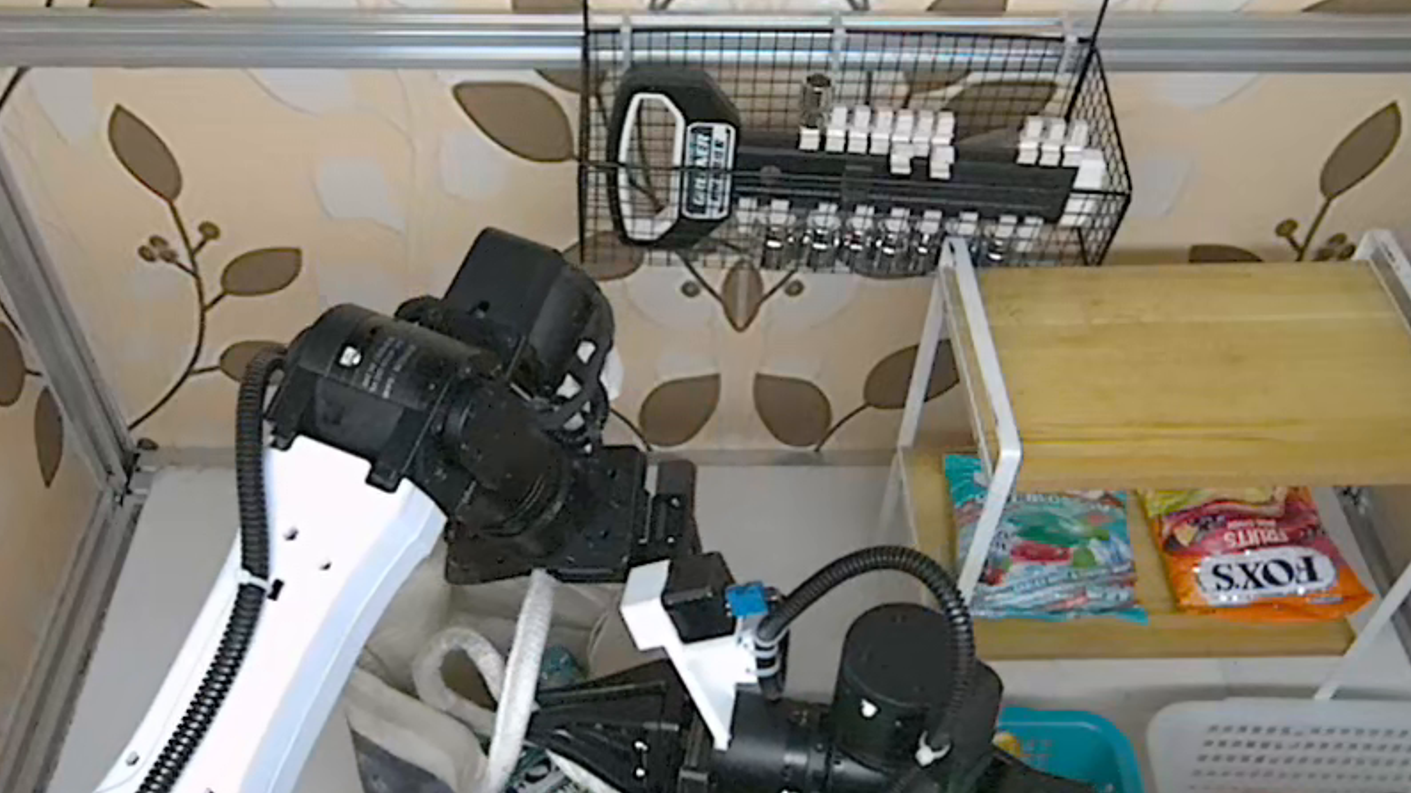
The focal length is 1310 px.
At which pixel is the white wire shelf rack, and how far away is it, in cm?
(1118, 445), 77.6 cm
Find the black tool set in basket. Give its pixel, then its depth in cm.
(859, 191), 85.2 cm
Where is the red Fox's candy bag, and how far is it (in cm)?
(1228, 550), 91.4 cm
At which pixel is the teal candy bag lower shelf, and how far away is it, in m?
(1052, 557), 0.902 m
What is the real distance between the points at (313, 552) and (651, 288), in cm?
69.1
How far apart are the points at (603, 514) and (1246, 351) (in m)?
0.45
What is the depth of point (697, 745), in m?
0.62
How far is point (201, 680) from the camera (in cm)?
47.9
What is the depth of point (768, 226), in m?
0.89
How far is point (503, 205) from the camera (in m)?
1.02
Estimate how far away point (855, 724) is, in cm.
58.5
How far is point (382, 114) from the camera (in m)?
0.99
